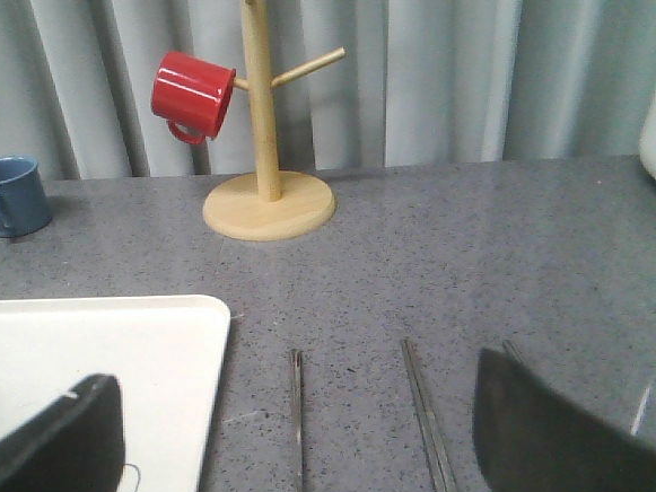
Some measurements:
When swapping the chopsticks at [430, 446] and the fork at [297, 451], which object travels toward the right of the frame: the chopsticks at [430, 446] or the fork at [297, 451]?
The fork

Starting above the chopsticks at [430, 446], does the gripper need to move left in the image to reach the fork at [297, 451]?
Yes

